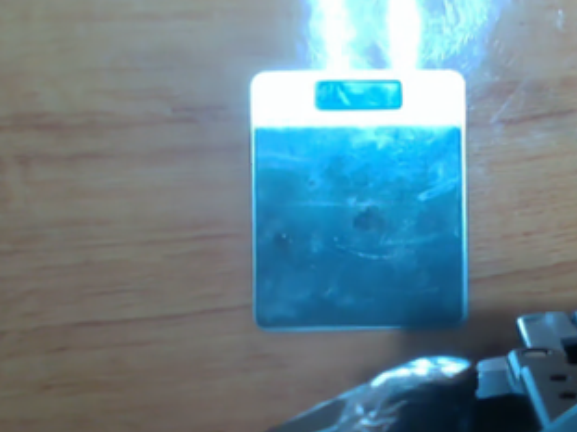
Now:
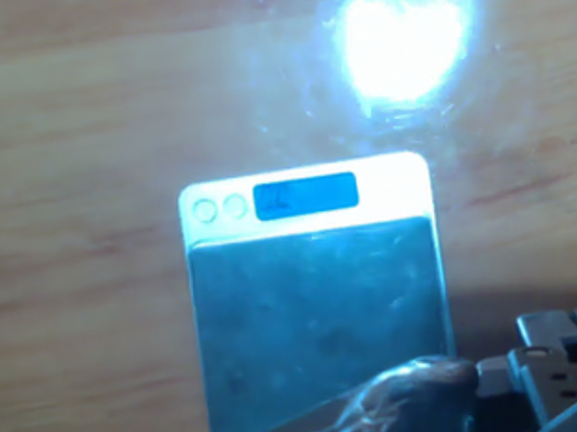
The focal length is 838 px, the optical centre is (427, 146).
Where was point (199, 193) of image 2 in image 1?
[268, 81]
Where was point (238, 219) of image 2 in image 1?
[299, 107]
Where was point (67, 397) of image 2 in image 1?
[133, 239]
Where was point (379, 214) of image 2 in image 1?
[418, 119]
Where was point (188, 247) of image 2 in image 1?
[253, 125]
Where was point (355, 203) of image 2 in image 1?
[398, 107]
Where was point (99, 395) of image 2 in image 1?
[160, 241]
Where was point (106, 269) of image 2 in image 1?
[180, 136]
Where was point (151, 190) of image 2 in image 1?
[225, 72]
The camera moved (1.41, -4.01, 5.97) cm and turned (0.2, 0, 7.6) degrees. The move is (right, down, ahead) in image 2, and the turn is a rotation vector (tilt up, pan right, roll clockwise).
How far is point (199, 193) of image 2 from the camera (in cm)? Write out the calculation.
Same point in image 1: (268, 81)
Lens distortion: small
Corrected for the turn = (268, 81) rotated by (-0.2, 0, -7.6) degrees = (261, 106)
Shift in y = 106 - 193 = -87 px
Pixels from centre = 106 - 146 = -40 px
Depth = (focal length × move down - pixels from centre × move ahead) / shift = (838 × (-4.01) - (-40) × 5.97) / (-87) = (-3360.38 - (-238.8)) / (-87) = -3121.58 / (-87) = 35.9 cm
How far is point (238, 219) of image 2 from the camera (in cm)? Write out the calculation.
Same point in image 1: (299, 107)
Lens distortion: small
Corrected for the turn = (299, 107) rotated by (-0.2, 0, -7.6) degrees = (295, 127)
Shift in y = 127 - 219 = -92 px
Pixels from centre = 127 - 146 = -19 px
Depth = (focal length × move down - pixels from centre × move ahead) / shift = (838 × (-4.01) - (-19) × 5.97) / (-92) = (-3360.38 - (-113.43)) / (-92) = -3246.95 / (-92) = 35.3 cm
